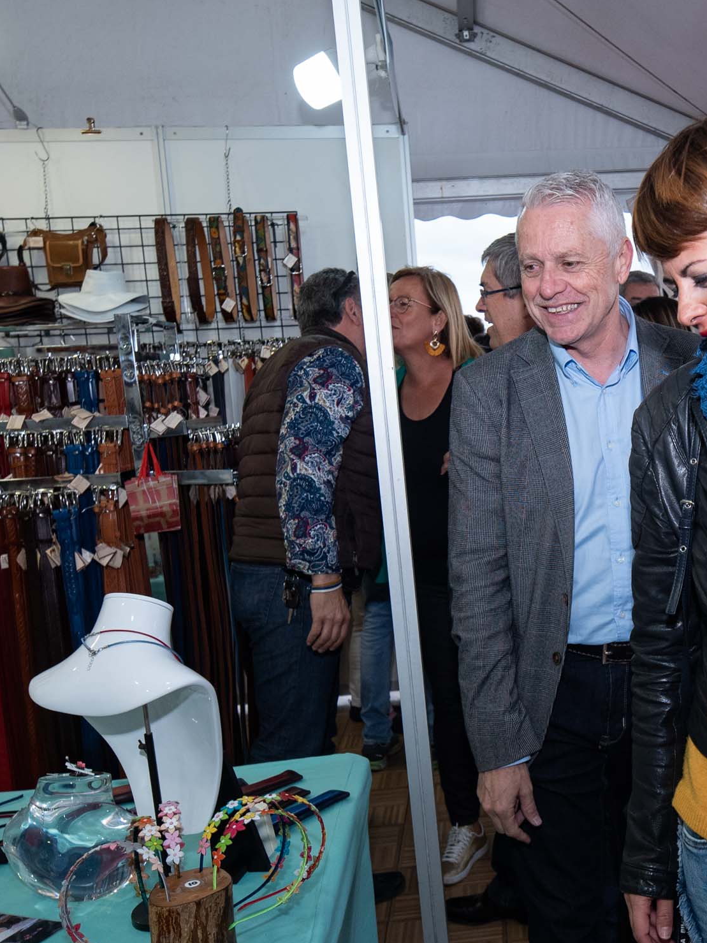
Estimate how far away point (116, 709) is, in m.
1.493
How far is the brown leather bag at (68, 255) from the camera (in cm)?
424.2
